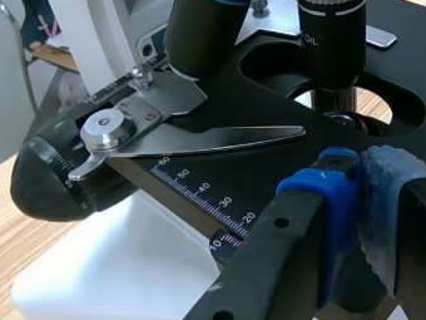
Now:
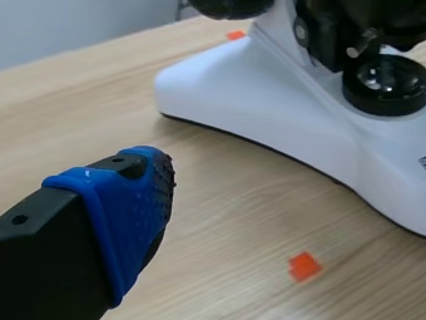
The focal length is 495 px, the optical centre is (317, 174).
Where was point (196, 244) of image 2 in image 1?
out of view
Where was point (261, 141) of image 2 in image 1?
out of view
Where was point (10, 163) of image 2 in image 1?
out of view
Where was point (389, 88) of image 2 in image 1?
hidden
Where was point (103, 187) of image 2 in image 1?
on the gripper
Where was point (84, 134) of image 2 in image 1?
out of view
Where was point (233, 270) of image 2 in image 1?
out of view
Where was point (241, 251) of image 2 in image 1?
out of view
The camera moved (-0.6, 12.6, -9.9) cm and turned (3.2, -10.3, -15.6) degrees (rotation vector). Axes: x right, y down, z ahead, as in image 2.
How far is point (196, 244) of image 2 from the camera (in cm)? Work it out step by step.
Match in image 1: out of view, so can't triangulate
Depth by eye ~ 34.5 cm
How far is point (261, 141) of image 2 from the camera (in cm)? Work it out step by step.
Match in image 1: out of view, so can't triangulate
Depth by eye ~ 40.0 cm
